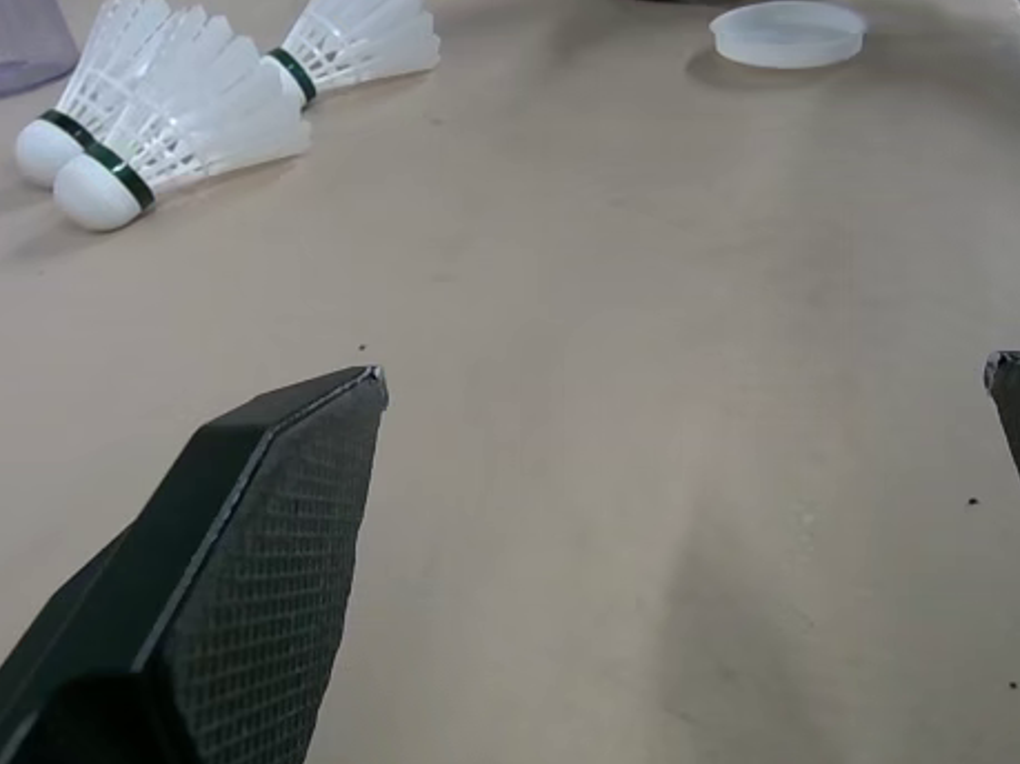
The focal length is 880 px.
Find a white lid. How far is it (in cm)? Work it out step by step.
Pixel: (792, 34)
Opposite edges: (714, 34), (863, 34)
Span in the image = 863 − 714 = 149 px
Actual span ≈ 6.6 cm
Depth = focal length × actual span / span in the image = 880 × 6.6 / 149 = 39.0 cm
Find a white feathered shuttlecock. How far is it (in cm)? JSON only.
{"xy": [365, 23], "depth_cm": 38.1}
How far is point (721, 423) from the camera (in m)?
0.184
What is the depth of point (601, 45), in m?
0.429
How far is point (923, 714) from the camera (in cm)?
12.5
